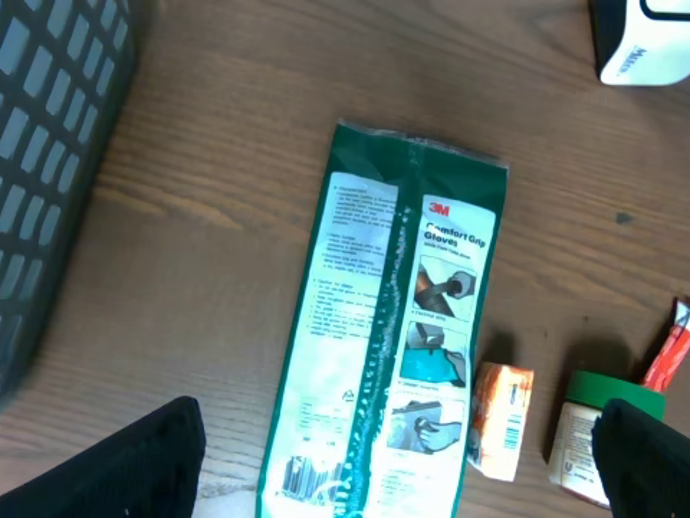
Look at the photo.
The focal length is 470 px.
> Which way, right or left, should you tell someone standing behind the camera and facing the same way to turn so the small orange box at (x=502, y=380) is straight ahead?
Right.
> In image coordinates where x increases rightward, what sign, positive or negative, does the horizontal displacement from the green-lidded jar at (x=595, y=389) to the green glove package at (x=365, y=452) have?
Negative.
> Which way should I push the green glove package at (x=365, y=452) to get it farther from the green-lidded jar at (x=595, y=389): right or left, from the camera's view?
Left.
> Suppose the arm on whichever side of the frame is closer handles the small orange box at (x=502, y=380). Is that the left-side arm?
No.
